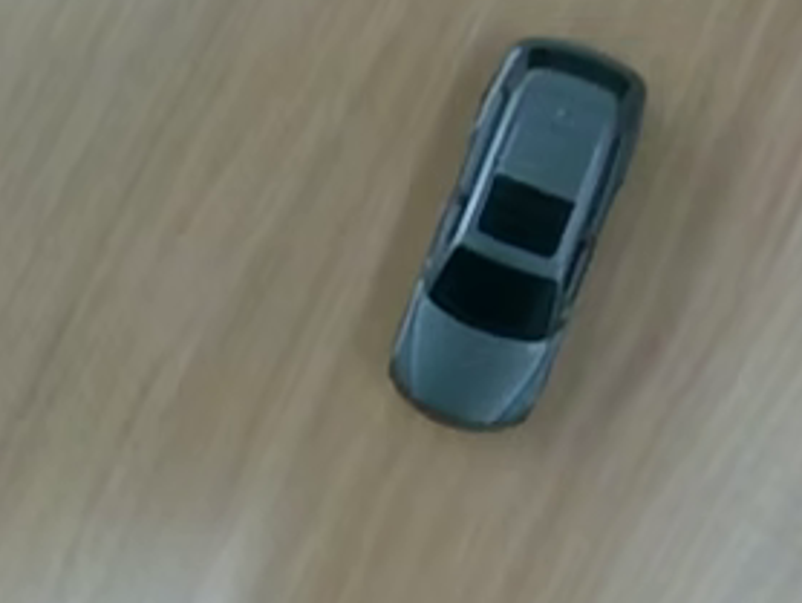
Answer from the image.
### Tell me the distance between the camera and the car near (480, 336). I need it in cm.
About 18.9 centimeters.

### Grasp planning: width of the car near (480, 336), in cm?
About 2.6 centimeters.

